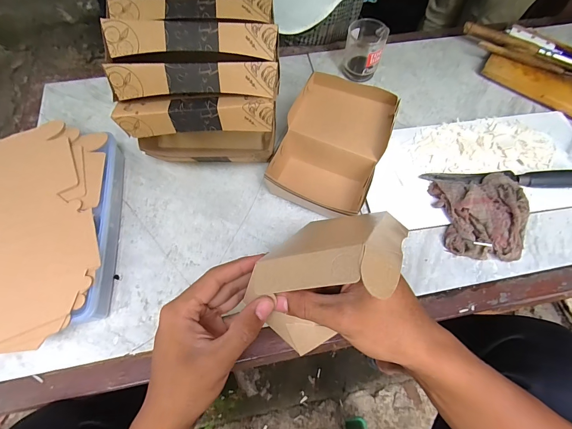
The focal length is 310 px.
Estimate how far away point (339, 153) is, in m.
0.416
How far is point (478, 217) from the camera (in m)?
0.422
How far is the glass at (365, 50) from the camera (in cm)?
56.7
